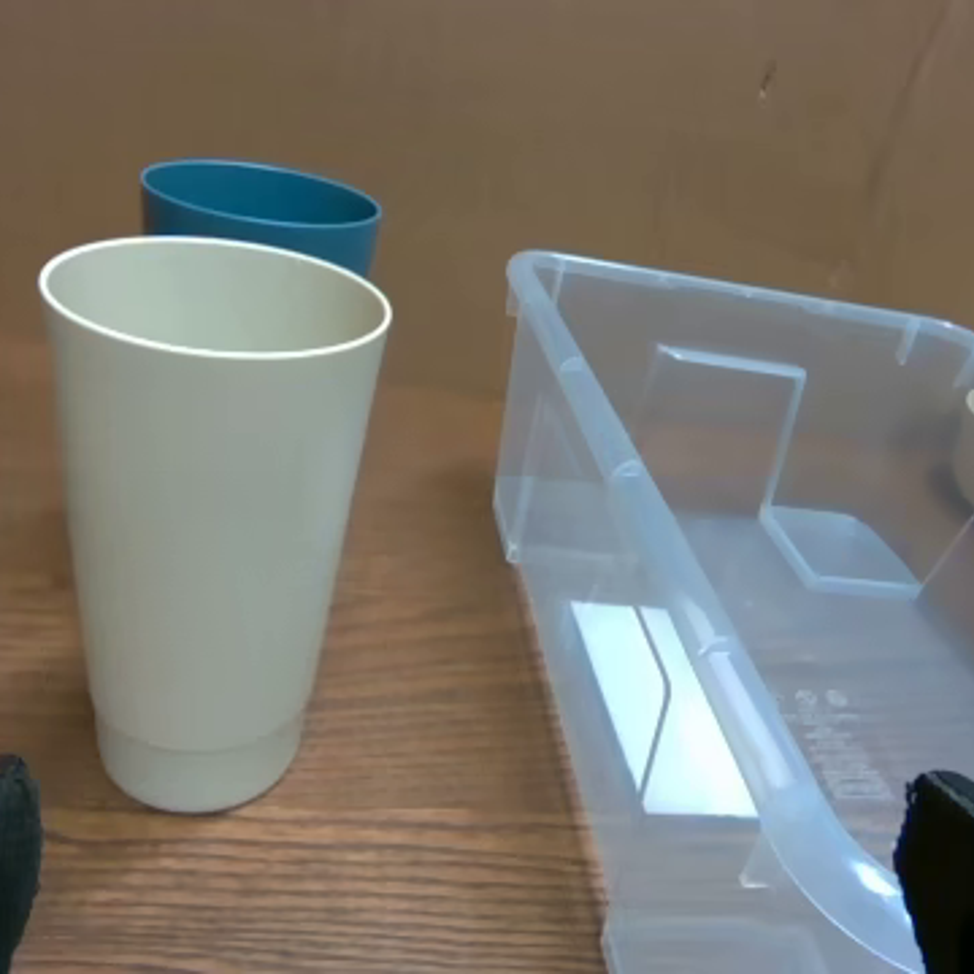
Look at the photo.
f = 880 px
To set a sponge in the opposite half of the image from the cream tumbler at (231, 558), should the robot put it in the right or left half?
right

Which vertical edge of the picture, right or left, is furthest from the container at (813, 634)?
left

